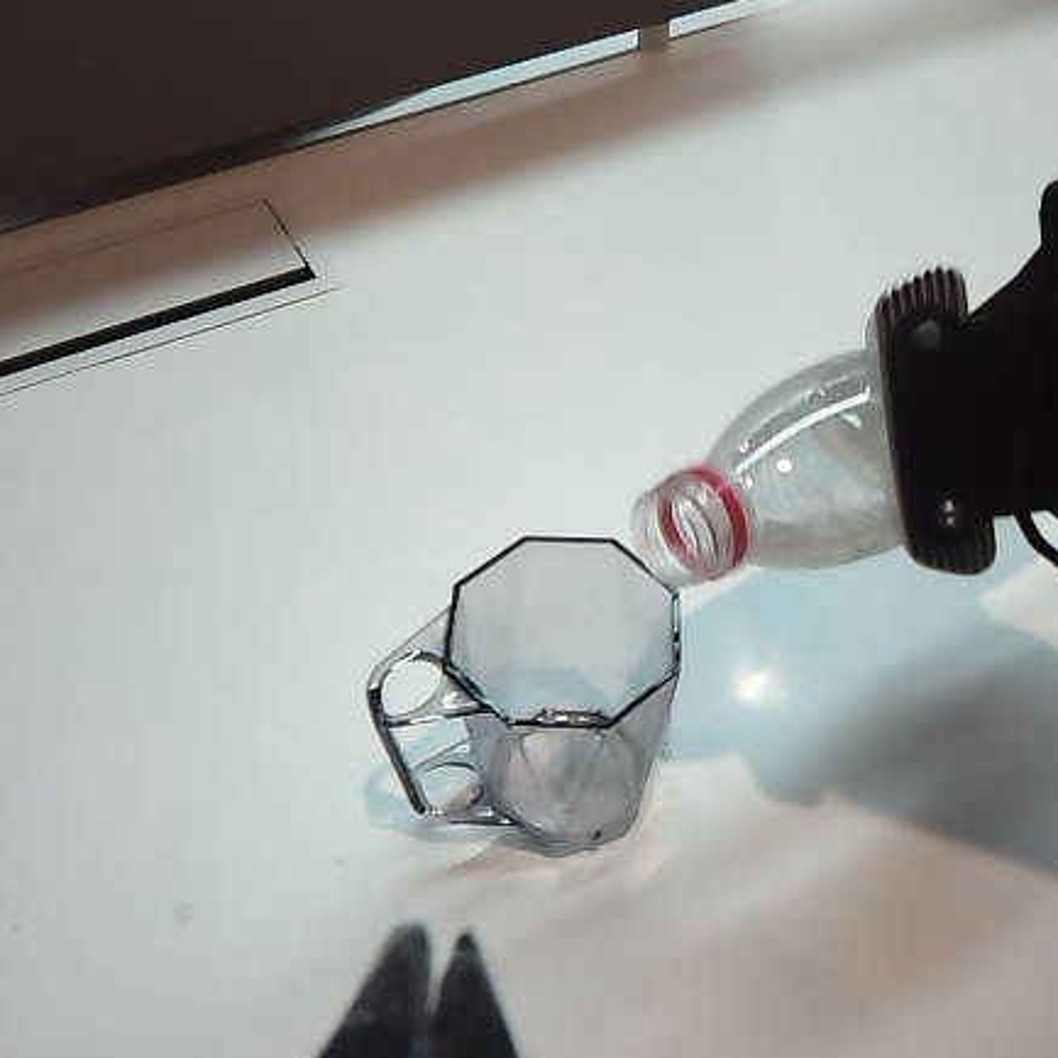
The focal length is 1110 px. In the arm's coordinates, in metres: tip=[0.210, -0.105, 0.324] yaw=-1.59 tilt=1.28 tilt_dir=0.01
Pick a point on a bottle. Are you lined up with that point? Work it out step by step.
Bottle: pixel (788, 492)
Spot straight below the gripper: below the image
Error right in the image: about 0.067 m
Error up in the image: about 0.192 m
Image right, in the arm's axes = (cos(yaw), sin(yaw)) = (cos(-1.59), sin(-1.59)) = (-0.019, -1.000)
Image up, in the arm's axes = (-sin(yaw), cos(yaw)) = (1.000, -0.019)
Move = error right * image right + error up * image up = 0.067 * (-0.019, -1.000) + 0.192 * (1.000, -0.019) = (0.191, -0.071) m
New position = tip + move = (0.210, -0.105) + (0.191, -0.071) = (0.401, -0.176) m
Length of the move = sqrt(0.191^2 + (-0.071)^2) = 0.204 m
Lined up (within 0.02 m)? 0.204 >= 0.02, so no
